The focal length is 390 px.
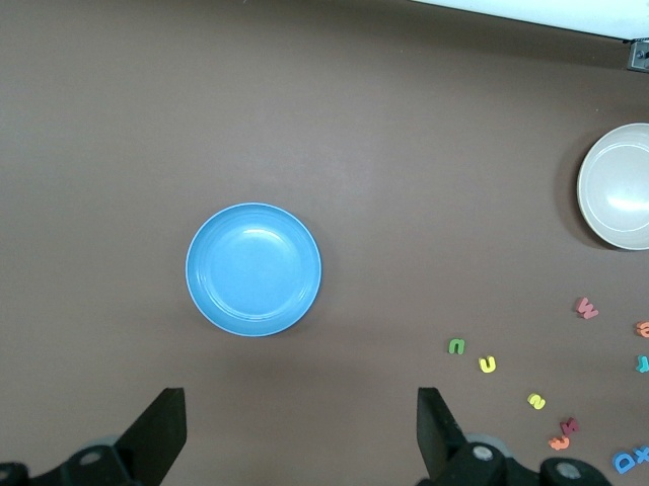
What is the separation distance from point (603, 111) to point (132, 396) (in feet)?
2.835

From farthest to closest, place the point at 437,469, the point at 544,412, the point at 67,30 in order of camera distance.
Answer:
1. the point at 544,412
2. the point at 67,30
3. the point at 437,469

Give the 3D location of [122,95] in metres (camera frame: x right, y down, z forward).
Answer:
(-0.305, -0.226, 0.578)

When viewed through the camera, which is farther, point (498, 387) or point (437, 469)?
point (498, 387)

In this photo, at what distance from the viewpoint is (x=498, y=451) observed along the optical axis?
0.104 meters

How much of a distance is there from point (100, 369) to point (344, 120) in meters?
0.531

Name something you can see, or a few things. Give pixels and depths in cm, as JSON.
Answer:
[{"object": "blue plate", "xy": [253, 269], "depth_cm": 59.6}]

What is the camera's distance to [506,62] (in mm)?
607

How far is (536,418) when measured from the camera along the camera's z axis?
638mm

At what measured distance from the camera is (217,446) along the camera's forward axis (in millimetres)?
611

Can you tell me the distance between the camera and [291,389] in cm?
61.3

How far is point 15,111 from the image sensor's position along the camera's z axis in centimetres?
57.1

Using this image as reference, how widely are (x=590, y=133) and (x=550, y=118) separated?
2.79 inches

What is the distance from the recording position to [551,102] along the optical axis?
61.4 centimetres

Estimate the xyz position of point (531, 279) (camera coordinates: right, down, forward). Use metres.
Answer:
(0.327, 0.052, 0.626)

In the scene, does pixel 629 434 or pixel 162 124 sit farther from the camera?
pixel 629 434

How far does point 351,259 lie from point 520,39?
1.420 feet

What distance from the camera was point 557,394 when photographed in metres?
0.638
